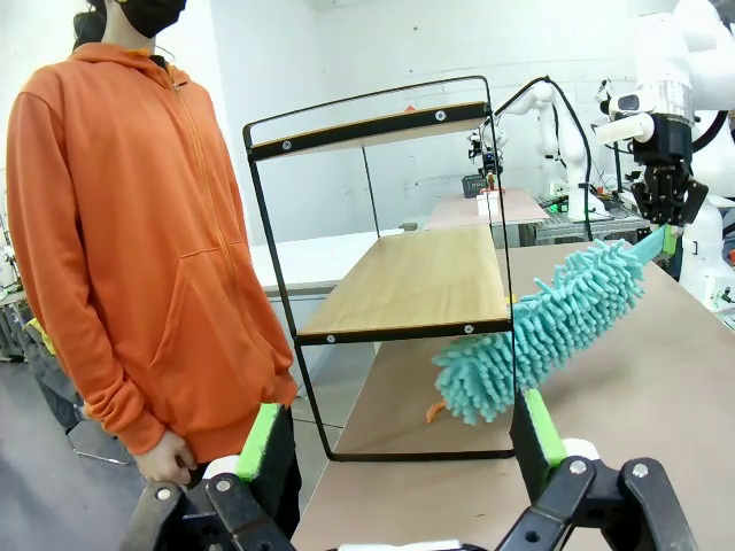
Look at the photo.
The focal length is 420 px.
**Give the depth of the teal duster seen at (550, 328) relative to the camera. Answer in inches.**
16.2 inches

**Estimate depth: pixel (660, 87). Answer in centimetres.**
40.7 centimetres

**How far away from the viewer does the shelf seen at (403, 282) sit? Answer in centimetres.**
47.7 centimetres

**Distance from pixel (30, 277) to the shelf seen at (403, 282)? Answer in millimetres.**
473 millimetres

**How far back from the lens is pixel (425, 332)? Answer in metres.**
0.361 metres

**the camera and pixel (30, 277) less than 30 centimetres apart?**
no

